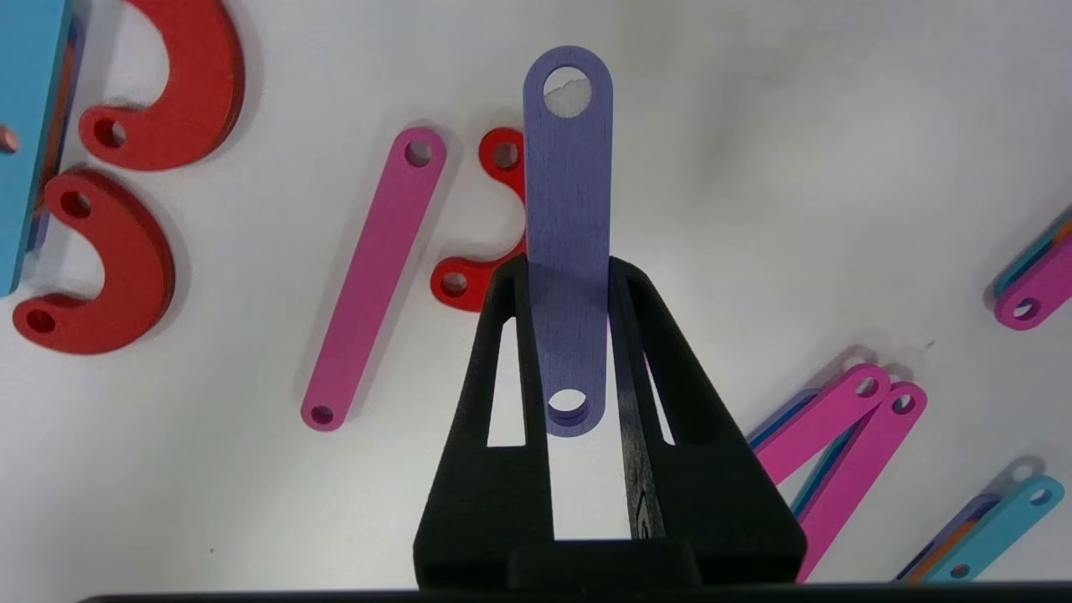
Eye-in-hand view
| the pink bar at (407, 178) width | 2 centimetres |
